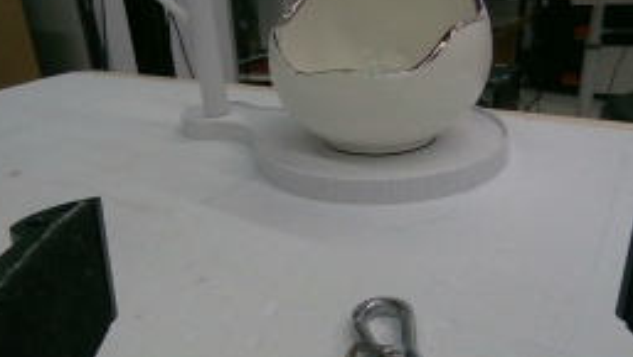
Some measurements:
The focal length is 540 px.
Looking at this photo, what's the depth of point (338, 269) in cm? Number only. Answer: 23.7
Report the depth difference of point (577, 146) with respect to point (181, 296). I need it in cm. Number only. Answer: 12.5
From the camera's point of view, which is nearer: point (225, 340) or point (355, 254)? Answer: point (225, 340)
Check which of point (33, 18) and point (252, 60) is farther from the camera. Answer: point (252, 60)
How far would I have to move to get from point (252, 60) to point (577, 146) in a straight line in cm? Number only. Answer: 284.1
How far apart are point (225, 340) and point (355, 254) in real space, point to point in cm? Number only. Answer: 7.7
